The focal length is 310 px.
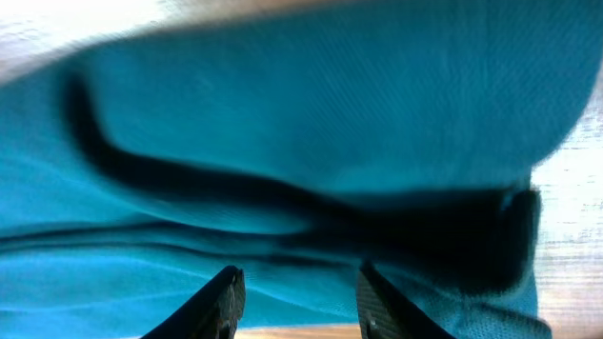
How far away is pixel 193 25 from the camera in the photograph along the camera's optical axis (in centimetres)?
9.4

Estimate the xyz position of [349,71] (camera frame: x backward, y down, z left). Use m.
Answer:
(-0.094, -0.030, -0.014)

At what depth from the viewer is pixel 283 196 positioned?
12.1cm

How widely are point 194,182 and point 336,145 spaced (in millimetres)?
58

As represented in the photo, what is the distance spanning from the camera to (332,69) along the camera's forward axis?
0.094 metres

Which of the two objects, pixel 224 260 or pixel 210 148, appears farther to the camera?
pixel 224 260

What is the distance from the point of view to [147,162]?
0.396 feet

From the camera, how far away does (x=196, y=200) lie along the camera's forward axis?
0.400 feet

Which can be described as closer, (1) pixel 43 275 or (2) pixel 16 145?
(2) pixel 16 145

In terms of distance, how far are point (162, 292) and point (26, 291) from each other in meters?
0.079

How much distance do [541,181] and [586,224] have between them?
0.092 ft

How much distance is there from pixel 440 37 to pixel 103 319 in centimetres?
22.3

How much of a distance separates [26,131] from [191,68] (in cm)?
7.3

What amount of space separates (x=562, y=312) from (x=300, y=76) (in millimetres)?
161

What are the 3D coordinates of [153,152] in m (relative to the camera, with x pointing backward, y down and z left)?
(-0.118, -0.006, 0.057)

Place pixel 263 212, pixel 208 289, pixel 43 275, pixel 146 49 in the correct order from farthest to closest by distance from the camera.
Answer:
pixel 43 275
pixel 263 212
pixel 146 49
pixel 208 289

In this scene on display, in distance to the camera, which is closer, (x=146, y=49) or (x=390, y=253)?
(x=146, y=49)

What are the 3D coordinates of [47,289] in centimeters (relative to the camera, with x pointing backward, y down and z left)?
(-16.2, 6.4, 13.5)

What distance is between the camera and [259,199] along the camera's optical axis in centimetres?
12.1

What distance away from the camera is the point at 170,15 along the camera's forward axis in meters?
0.094

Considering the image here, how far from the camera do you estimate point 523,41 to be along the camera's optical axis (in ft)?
0.276

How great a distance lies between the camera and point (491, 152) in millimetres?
103

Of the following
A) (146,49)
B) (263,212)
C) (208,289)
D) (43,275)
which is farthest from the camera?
(43,275)
